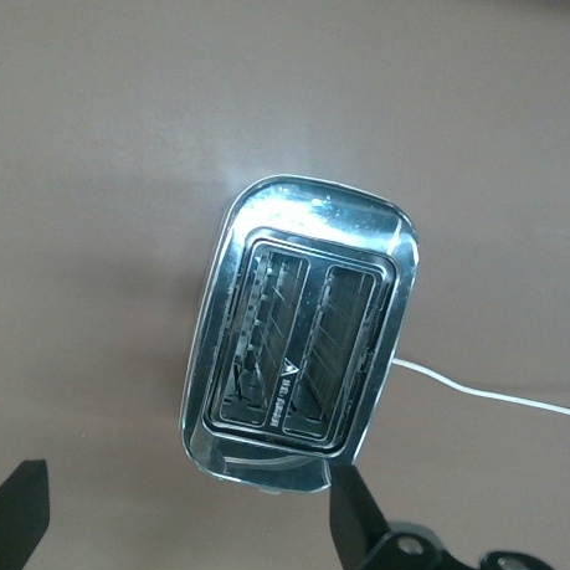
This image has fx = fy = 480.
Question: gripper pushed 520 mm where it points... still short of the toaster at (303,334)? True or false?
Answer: false

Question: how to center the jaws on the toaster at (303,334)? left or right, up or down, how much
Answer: Shift 73 mm right and 9 mm up.

